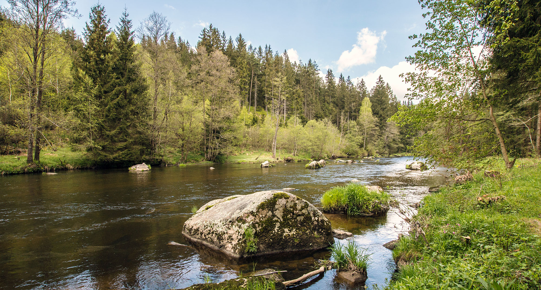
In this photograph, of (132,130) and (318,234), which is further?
(132,130)

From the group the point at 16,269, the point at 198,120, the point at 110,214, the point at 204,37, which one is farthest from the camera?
the point at 204,37

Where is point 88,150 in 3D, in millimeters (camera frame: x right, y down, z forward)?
(-19761, 631, 24781)

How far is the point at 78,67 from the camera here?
86.1ft

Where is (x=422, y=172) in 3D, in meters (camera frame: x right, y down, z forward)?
(16.44, 2.97, 24.69)

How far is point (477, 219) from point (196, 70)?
38.4 m

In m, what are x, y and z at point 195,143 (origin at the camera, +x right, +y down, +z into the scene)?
(-12.08, -0.24, 36.91)

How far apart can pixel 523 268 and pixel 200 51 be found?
1501 inches

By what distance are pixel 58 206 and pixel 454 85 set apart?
16.8 metres

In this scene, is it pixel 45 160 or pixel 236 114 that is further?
pixel 236 114

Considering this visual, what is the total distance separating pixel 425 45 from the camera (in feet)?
28.8

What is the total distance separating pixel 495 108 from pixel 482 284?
61.5 ft

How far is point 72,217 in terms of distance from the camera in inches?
340

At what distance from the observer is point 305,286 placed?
449 centimetres

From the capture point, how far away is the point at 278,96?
1816 inches

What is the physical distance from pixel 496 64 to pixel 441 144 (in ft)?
11.3

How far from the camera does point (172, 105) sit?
32.2 meters

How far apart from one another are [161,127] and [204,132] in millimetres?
6916

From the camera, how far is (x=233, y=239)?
5.92m

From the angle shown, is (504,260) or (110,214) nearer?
(504,260)

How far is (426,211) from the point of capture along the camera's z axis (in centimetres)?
758

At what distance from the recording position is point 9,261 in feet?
17.1

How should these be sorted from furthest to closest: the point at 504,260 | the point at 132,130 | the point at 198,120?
the point at 198,120
the point at 132,130
the point at 504,260
